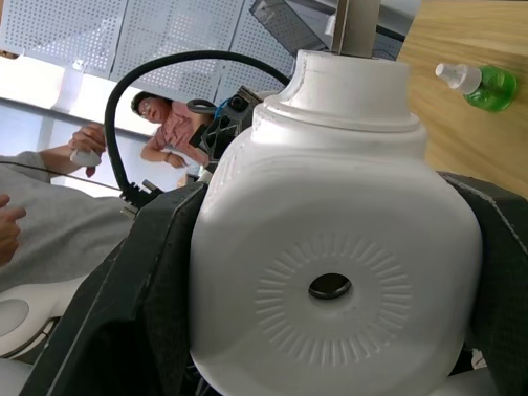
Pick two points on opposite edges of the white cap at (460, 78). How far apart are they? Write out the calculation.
True size ≈ 4.0 cm
Edge pixels: (439, 77), (480, 79)
Size in pixels = √((480 − 439)² + (79 − 77)²) = 41 px
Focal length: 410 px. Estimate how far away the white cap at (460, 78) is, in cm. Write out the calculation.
Depth = focal length × true size / size in pixels = 410 × 4.0 / 41 = 40.0 cm
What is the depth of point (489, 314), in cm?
7.5
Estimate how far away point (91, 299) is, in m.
0.061
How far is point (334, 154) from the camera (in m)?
0.074
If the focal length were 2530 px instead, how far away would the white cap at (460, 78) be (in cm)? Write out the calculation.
Depth = focal length × true size / size in pixels = 2530 × 4.0 / 41 = 246.8 cm
